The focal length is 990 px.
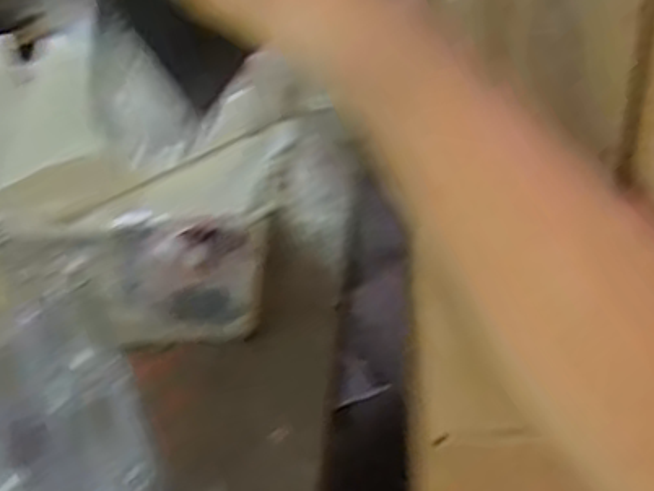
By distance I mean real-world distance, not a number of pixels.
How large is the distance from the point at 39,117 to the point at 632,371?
2.427 feet

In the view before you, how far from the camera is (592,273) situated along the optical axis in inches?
12.09

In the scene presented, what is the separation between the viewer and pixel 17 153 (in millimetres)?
946

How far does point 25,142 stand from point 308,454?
17.41 inches

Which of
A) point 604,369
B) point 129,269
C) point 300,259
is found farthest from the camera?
point 300,259

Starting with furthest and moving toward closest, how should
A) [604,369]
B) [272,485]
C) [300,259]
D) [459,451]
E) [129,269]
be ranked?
[300,259] > [129,269] > [272,485] > [459,451] > [604,369]

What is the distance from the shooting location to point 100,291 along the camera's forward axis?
740mm

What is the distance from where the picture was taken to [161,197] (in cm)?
80.3

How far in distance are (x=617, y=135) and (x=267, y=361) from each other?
0.458 metres

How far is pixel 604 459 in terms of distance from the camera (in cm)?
32.5

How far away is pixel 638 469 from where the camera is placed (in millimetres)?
320

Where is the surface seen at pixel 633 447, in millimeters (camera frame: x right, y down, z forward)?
(99, 66, 318)

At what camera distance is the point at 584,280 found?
1.013ft

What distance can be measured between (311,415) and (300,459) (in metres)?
0.048

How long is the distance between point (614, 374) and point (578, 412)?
2.0 centimetres

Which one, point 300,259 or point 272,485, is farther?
point 300,259

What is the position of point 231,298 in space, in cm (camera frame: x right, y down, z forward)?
(-7.0, 3.9, 75.2)

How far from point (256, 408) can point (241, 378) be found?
0.110ft

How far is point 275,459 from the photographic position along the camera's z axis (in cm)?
67.8

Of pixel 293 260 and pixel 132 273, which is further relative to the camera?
pixel 293 260

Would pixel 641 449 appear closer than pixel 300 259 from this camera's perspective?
Yes

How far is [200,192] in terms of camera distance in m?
0.784

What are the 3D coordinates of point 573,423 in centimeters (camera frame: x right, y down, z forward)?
(8.2, 5.9, 32.8)
